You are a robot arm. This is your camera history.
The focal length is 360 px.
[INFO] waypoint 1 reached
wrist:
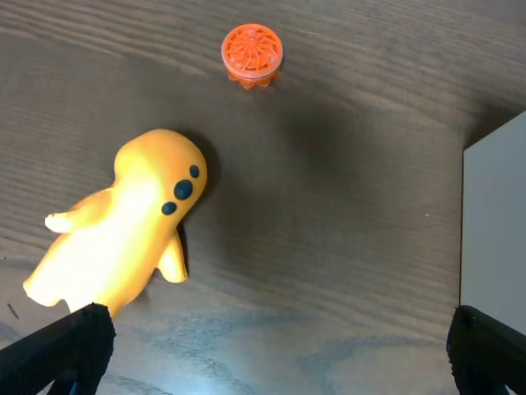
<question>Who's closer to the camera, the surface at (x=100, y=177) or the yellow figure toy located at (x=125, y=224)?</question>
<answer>The yellow figure toy located at (x=125, y=224).</answer>
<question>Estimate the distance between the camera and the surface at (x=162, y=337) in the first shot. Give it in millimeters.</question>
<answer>About 264 mm.</answer>
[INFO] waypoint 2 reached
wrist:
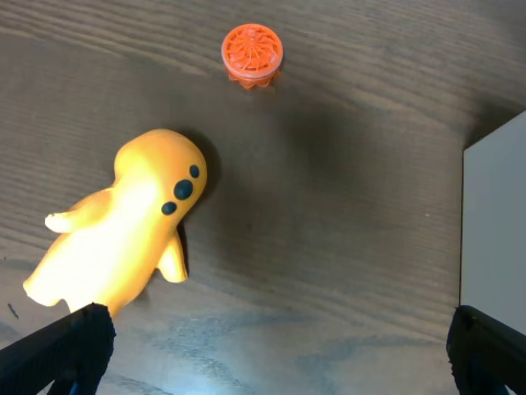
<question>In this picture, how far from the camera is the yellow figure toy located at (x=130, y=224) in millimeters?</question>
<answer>About 224 mm.</answer>
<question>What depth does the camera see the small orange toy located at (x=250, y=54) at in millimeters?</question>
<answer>About 297 mm.</answer>
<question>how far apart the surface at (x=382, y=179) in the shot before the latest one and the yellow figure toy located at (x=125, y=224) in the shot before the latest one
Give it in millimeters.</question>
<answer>About 205 mm.</answer>
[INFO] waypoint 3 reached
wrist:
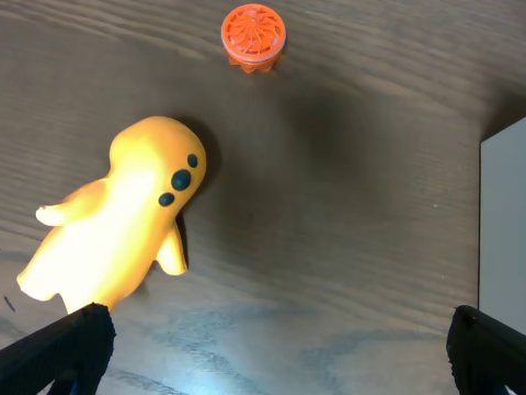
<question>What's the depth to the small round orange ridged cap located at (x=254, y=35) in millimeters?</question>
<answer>About 283 mm.</answer>
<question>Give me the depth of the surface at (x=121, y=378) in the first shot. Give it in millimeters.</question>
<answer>About 256 mm.</answer>
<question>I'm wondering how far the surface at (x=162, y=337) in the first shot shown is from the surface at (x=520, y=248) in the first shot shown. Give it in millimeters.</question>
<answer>About 254 mm.</answer>
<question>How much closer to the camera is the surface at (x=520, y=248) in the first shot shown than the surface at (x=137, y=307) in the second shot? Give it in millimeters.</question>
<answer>44 mm.</answer>
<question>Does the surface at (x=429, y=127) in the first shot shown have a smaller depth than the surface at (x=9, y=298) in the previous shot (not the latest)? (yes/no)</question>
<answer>No.</answer>
